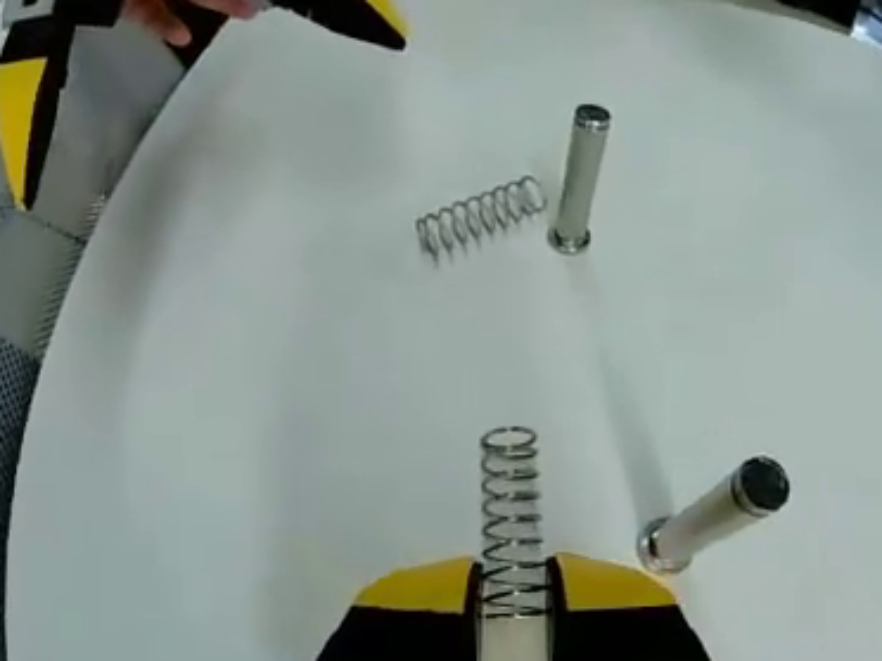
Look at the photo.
Q1. Is the pin sitting left or right of the spring in the photo?
A1. right

Q2. From the camera's point of view, does the pin need to move closer or farther to get to the spring?
A2. farther

Q3. is the spring narrow enough for a gripper opening of 0.04 m? (yes/no)
A3. yes

